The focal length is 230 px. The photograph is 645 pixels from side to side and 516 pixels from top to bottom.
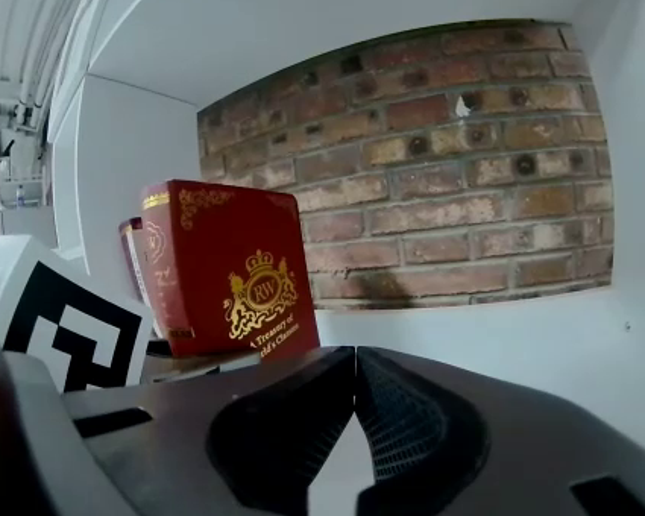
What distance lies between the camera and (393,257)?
0.396 meters

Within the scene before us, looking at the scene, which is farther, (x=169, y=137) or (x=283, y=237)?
(x=169, y=137)

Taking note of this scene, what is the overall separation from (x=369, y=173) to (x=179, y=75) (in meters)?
0.370

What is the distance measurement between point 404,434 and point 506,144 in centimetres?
41.4

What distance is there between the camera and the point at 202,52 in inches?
9.81

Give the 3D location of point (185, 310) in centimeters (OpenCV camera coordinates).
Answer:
(-10.5, 4.1, 16.6)

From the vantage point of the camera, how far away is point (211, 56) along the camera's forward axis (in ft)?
0.868

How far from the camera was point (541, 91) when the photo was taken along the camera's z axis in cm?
21.8

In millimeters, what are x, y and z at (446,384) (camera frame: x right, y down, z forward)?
(41, 45, 67)

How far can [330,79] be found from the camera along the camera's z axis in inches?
14.22

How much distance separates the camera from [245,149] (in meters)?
0.474

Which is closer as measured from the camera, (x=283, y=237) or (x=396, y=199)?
(x=283, y=237)

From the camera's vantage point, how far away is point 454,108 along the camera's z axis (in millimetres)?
291

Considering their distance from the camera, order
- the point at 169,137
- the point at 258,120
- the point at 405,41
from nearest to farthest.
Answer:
1. the point at 405,41
2. the point at 169,137
3. the point at 258,120

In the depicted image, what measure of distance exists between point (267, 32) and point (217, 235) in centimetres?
29.5

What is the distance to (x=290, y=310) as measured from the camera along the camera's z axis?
0.899 feet

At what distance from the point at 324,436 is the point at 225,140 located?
0.583 meters

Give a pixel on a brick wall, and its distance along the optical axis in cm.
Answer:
(445, 157), 31.9 cm
